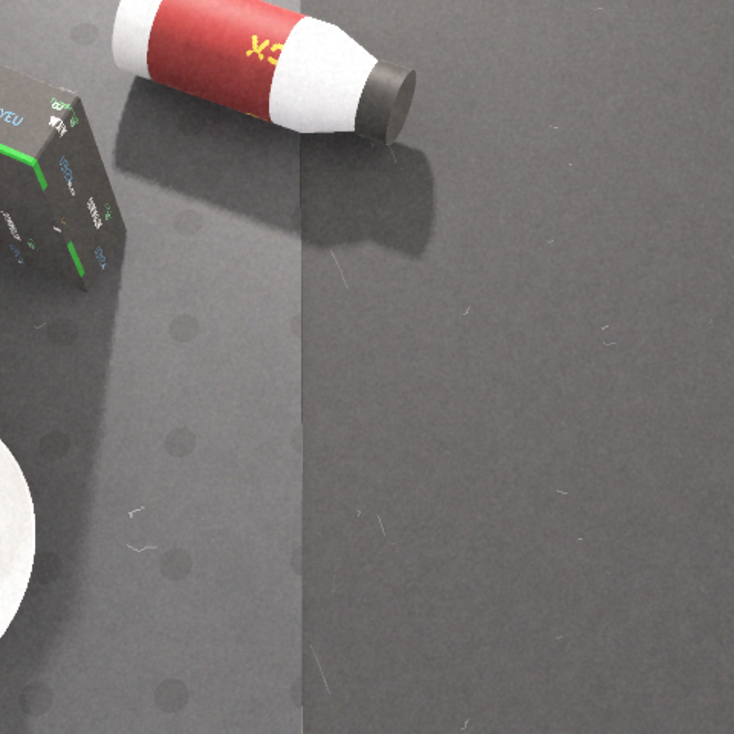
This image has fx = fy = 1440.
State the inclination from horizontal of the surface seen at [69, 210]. about 90 degrees
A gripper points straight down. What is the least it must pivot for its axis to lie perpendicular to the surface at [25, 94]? about 0 degrees
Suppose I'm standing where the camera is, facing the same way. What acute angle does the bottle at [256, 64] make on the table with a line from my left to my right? about 23 degrees
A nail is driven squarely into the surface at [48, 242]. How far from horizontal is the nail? about 0 degrees
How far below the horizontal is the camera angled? about 66 degrees
